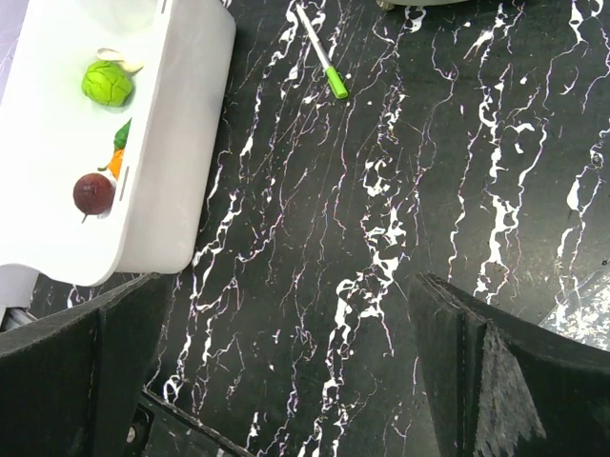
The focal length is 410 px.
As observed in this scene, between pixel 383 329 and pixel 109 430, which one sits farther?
pixel 383 329

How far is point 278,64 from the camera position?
54.1cm

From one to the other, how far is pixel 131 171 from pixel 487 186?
1.137 feet

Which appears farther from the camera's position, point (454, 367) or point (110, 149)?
point (110, 149)

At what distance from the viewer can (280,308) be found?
467 millimetres

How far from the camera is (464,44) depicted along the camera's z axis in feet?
1.387

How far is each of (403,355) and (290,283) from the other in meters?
0.147

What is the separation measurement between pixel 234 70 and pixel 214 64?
0.146ft

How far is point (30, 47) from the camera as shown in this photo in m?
0.600

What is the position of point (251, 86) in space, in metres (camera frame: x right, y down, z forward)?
(-0.072, -0.191, 0.557)

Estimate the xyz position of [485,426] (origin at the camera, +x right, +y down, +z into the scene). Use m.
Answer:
(0.039, 0.043, 0.089)

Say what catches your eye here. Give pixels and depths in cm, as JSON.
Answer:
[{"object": "lime-green fruit", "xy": [107, 85], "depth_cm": 63.6}, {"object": "dark ball", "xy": [93, 193], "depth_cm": 61.2}]

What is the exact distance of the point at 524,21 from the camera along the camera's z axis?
39.8 cm

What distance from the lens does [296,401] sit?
0.435 meters

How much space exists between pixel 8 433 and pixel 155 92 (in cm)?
41.5

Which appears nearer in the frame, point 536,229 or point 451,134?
point 536,229

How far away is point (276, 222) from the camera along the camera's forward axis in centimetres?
49.4

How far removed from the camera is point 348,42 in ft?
1.624
